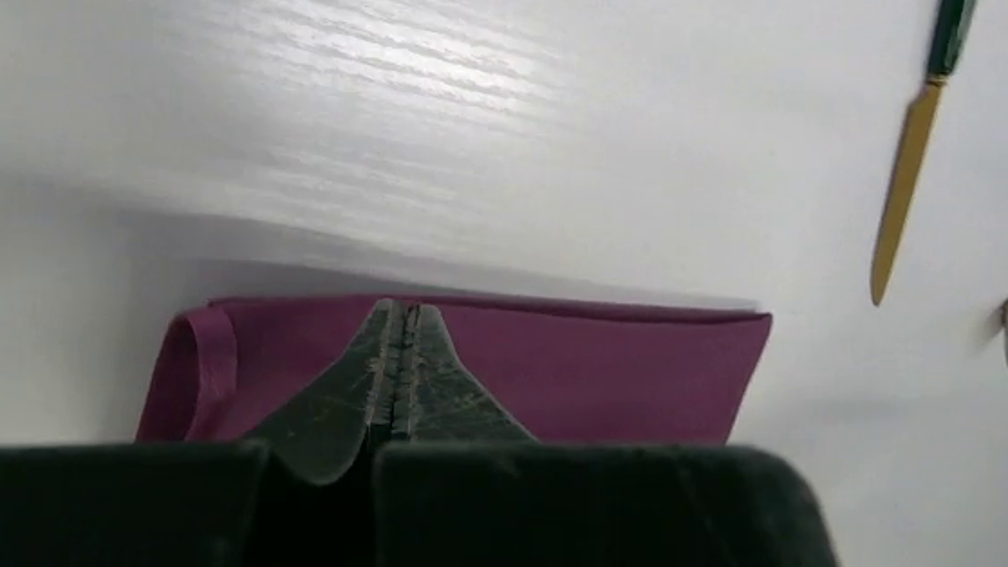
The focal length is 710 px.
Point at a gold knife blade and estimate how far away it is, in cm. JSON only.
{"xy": [918, 127], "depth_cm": 31.5}
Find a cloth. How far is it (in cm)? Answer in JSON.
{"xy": [584, 371], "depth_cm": 25.9}
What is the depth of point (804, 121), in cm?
28.1
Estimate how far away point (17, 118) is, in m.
0.15
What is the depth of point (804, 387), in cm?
35.1
